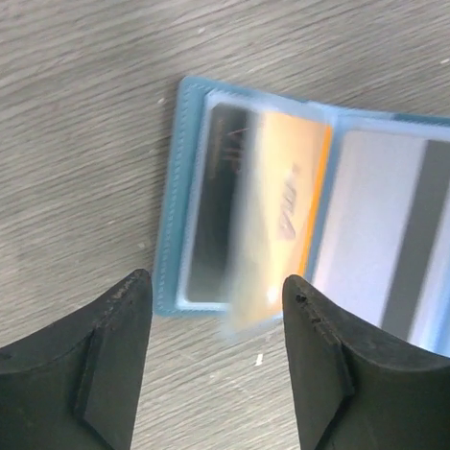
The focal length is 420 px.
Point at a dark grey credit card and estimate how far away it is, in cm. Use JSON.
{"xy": [226, 141], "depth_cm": 15.2}
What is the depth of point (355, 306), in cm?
17.1
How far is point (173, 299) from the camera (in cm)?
19.4
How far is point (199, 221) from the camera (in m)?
0.16
